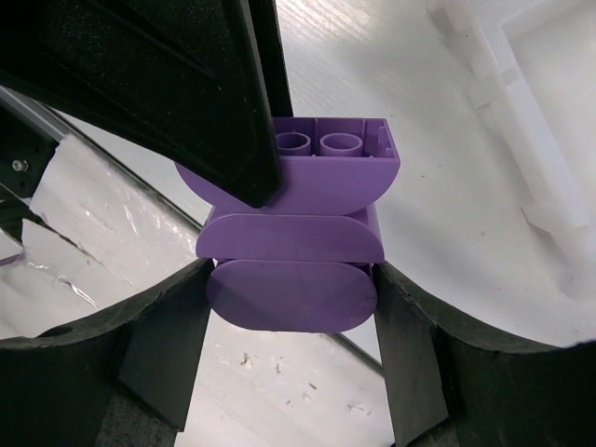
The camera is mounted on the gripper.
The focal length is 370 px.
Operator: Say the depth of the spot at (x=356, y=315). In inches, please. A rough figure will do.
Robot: Approximately 5 inches.
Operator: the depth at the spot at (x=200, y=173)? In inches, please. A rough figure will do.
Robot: 4 inches, roughly.
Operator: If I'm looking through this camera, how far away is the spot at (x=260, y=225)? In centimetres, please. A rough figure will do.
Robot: That's 12 centimetres.
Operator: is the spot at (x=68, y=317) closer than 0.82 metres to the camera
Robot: yes
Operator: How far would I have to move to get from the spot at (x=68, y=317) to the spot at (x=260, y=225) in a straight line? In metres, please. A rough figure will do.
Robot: Somewhere around 0.38 metres.
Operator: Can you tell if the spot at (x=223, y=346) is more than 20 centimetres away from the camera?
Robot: yes
